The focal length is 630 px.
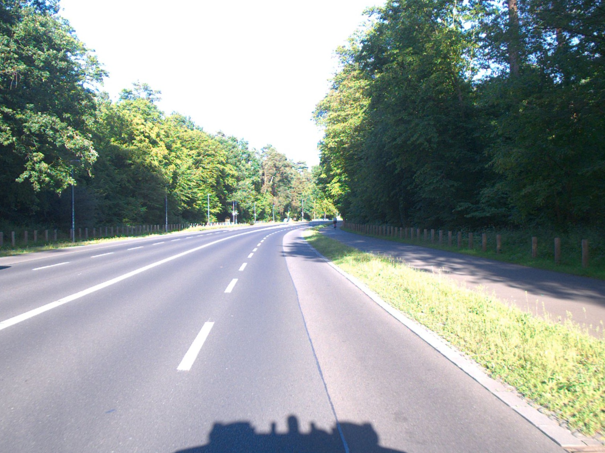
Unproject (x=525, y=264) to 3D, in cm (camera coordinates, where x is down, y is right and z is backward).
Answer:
(109, 673, -1926)

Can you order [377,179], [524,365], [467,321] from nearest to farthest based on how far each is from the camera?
[524,365] < [467,321] < [377,179]

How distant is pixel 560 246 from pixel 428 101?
15940 millimetres

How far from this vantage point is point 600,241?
1846 centimetres

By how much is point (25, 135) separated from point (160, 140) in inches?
1527

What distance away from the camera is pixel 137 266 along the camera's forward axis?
1923cm

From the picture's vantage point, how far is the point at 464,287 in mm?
12918

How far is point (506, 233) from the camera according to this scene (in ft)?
85.3

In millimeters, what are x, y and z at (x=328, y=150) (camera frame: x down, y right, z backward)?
(-6396, 2271, -56092)

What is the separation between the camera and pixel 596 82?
22646 millimetres

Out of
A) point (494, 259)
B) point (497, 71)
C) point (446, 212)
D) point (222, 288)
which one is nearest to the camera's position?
point (222, 288)

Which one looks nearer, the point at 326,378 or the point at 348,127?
the point at 326,378

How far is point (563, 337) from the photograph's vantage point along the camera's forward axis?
24.7 ft

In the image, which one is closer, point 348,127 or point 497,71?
point 497,71

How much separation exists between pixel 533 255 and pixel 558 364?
14.6m

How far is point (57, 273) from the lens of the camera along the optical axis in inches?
652

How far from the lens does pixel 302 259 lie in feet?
76.8

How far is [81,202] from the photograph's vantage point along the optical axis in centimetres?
4868

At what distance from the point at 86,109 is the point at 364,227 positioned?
30.9m

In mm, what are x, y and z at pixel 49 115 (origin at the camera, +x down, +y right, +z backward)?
(-5576, -13275, -32738)

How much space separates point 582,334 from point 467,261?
43.8ft

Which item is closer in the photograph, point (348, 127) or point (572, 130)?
point (572, 130)

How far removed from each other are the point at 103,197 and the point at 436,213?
3085cm
